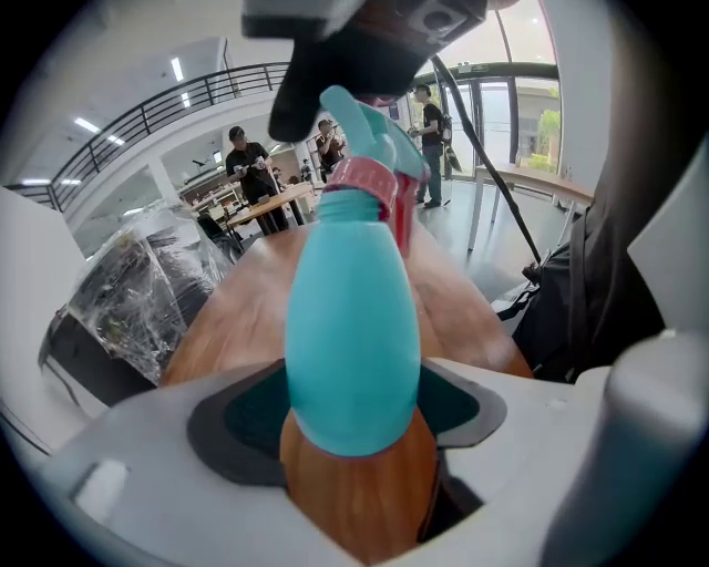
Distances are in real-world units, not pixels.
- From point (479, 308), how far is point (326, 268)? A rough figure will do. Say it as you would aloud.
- Twenty-three centimetres
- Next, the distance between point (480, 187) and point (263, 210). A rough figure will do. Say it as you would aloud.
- One hundred seventy-four centimetres
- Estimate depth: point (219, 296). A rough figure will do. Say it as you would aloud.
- Thirty-six centimetres
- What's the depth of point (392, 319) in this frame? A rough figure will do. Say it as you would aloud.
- Six centimetres
